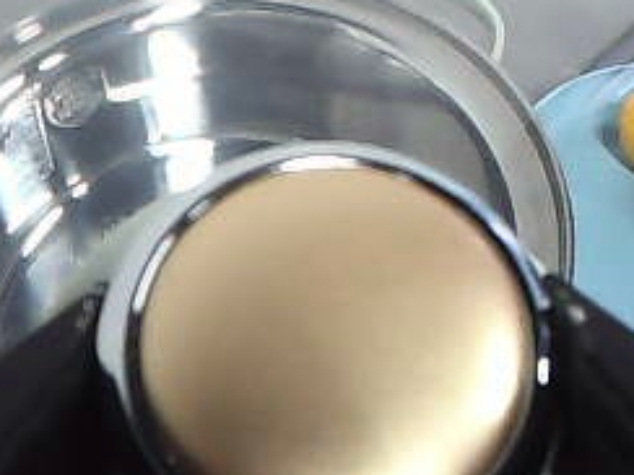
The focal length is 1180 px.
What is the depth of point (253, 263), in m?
0.108
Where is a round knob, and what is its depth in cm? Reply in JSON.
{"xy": [336, 338], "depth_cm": 10.4}
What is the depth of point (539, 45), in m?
0.617
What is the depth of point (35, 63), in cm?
40.9
